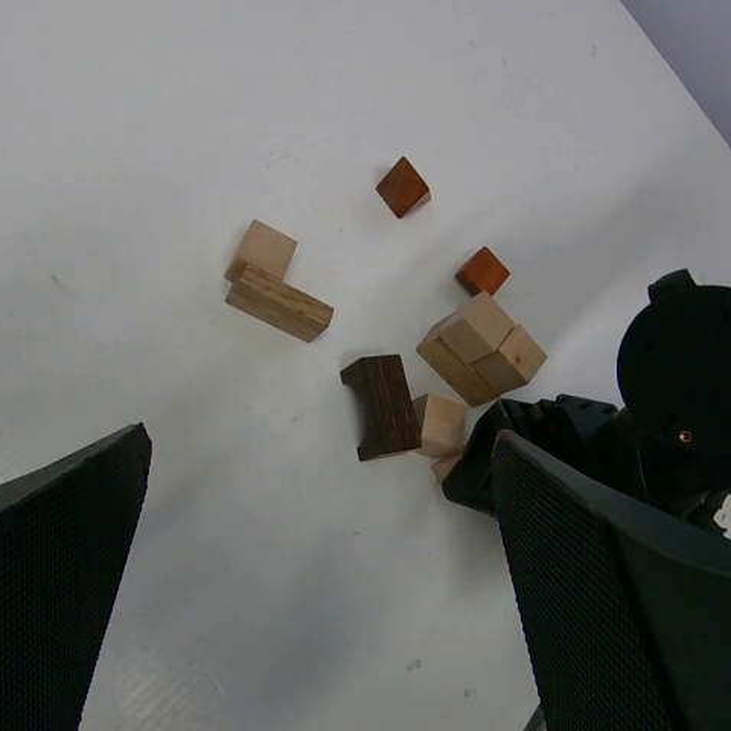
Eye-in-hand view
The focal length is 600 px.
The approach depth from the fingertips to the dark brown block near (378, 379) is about 0.143 m.
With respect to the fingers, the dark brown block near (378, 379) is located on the right.
